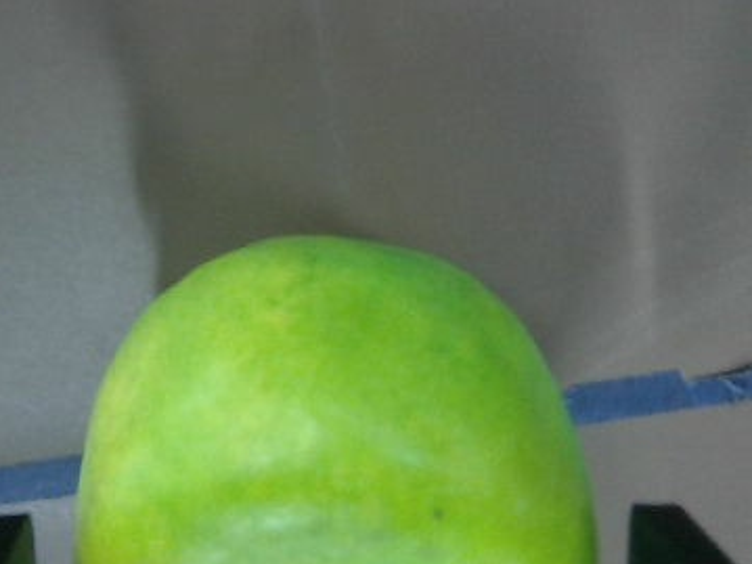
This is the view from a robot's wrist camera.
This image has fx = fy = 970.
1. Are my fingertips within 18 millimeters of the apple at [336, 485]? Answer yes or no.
No
